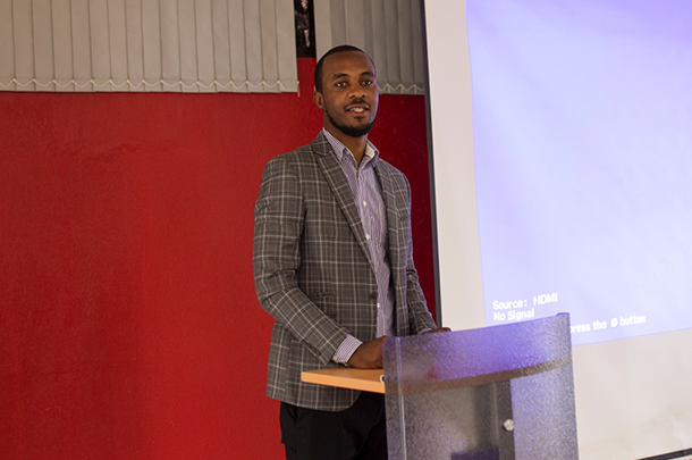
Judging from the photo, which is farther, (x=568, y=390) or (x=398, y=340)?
(x=568, y=390)

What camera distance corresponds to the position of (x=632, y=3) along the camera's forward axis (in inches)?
110

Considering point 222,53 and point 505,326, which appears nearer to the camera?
point 505,326

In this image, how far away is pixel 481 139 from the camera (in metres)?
2.51

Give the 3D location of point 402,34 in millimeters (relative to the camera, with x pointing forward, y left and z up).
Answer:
(2930, -273, 948)

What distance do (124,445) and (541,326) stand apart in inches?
80.8

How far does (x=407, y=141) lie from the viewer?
2.97m

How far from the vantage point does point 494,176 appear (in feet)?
8.27

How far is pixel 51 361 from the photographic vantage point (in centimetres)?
245

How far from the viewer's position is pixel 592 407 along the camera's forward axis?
2.62 m

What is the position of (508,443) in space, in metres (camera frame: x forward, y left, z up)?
(1.00, -0.27, -0.35)

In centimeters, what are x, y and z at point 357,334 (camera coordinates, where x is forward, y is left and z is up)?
(142, -3, -25)

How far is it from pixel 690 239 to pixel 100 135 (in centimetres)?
268

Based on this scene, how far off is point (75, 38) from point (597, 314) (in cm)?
251

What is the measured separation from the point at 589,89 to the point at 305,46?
1303 millimetres

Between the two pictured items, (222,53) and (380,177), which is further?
(222,53)

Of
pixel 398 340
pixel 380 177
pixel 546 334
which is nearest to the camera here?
pixel 398 340

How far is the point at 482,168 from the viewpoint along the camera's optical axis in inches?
98.7

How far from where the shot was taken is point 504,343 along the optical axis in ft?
3.30

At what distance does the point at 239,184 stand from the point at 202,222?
0.24 metres

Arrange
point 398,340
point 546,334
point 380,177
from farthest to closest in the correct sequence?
point 380,177 → point 546,334 → point 398,340

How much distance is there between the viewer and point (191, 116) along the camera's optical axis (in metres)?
2.67

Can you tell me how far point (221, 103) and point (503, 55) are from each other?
1245mm
